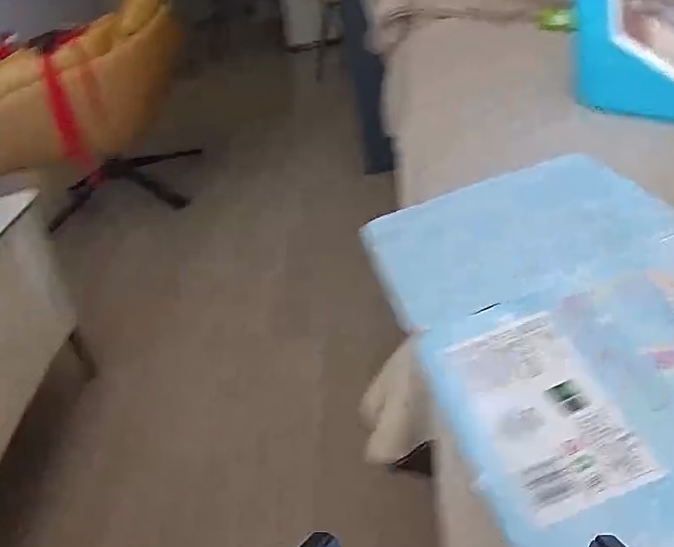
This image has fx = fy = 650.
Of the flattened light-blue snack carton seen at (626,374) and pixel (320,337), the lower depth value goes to the flattened light-blue snack carton seen at (626,374).
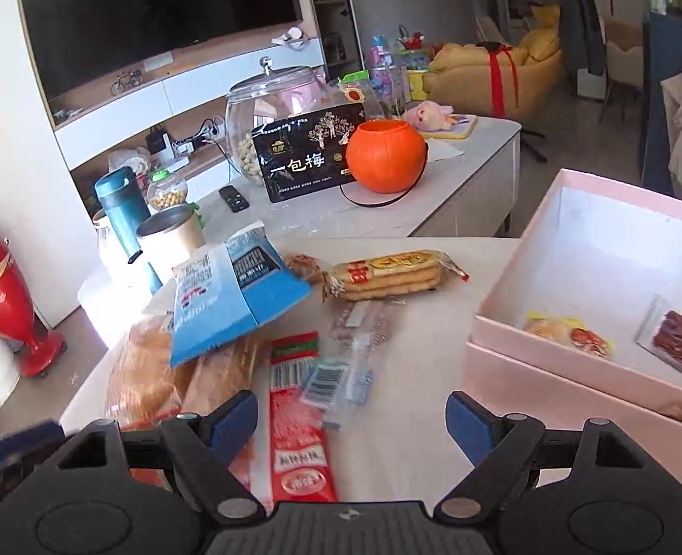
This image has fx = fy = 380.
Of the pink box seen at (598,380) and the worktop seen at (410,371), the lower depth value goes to the pink box.
